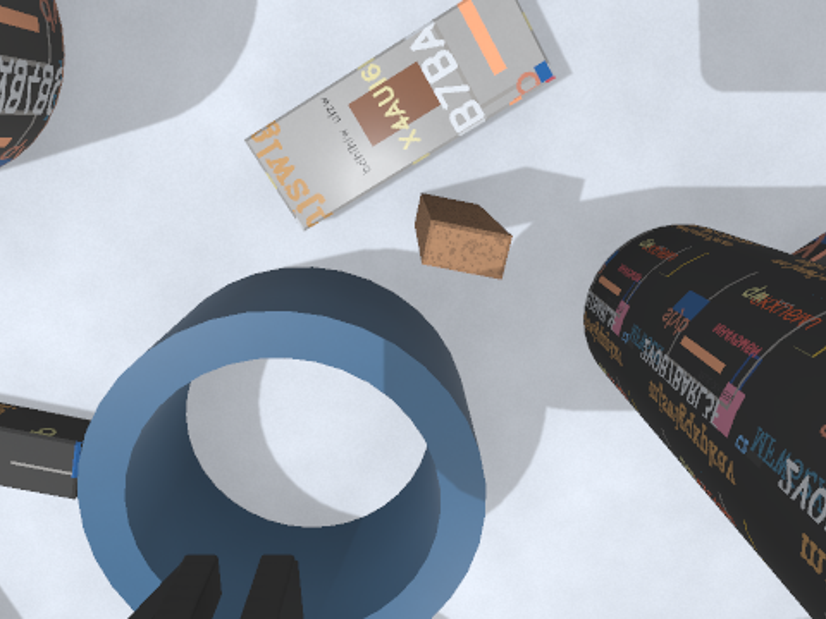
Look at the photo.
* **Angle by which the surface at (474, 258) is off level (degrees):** 0 degrees
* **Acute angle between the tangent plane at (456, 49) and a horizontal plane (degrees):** 0 degrees
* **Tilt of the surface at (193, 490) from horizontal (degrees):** 90 degrees
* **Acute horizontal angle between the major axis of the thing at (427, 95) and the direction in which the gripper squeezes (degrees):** 31 degrees
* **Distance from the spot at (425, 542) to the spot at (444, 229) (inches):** 3 in
